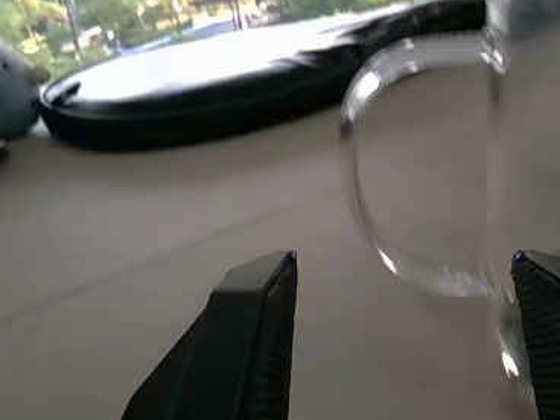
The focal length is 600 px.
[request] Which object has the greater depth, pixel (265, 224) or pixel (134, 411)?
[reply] The farther one is pixel (265, 224).
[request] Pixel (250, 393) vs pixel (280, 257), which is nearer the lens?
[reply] Closer: pixel (250, 393)
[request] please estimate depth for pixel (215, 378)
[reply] Approximately 65 mm.
